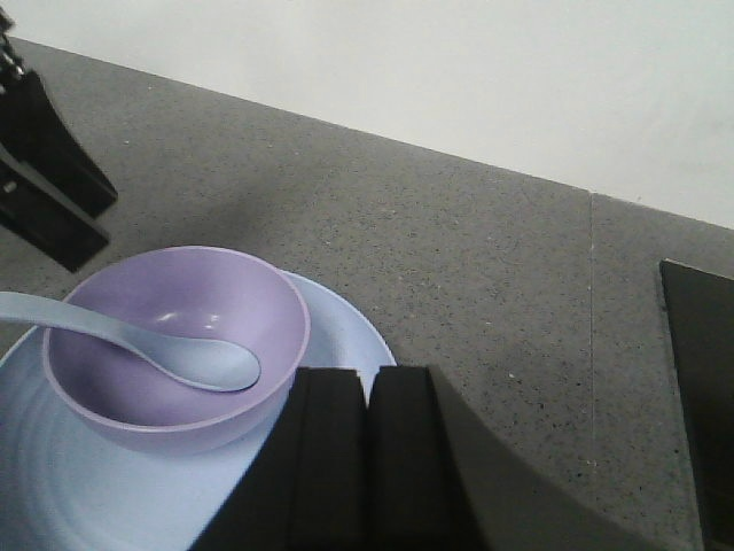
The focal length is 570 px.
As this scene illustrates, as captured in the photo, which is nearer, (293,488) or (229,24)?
(293,488)

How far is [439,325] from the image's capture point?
41.6cm

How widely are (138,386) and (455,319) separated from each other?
221 mm

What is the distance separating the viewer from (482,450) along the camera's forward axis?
8.4 centimetres

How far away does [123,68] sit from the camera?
0.693 meters

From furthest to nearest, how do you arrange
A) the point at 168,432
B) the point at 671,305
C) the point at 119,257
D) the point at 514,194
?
the point at 514,194
the point at 671,305
the point at 119,257
the point at 168,432

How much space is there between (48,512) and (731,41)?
0.597 metres

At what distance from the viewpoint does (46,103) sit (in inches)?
10.54

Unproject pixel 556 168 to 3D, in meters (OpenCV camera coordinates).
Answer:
(0.200, -0.094, 0.600)

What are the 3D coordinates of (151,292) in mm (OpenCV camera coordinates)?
(-133, 22, 353)

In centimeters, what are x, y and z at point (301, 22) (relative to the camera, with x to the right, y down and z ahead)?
(-6.9, -24.6, 59.9)

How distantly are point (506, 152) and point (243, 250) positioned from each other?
31.0cm

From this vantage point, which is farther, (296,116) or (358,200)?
(296,116)

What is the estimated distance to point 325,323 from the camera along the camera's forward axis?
37.4cm

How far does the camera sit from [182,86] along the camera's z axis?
67.5 centimetres

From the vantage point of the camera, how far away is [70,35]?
0.696 m

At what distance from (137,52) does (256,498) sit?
71.4cm

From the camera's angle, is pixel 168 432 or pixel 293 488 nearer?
pixel 293 488

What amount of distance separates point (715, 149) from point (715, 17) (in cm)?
12.2

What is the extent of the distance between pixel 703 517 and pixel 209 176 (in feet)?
1.497

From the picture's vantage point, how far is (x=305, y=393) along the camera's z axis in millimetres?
102

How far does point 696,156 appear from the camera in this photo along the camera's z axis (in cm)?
55.1

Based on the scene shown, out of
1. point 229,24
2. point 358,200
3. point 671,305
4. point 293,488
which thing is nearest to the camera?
point 293,488
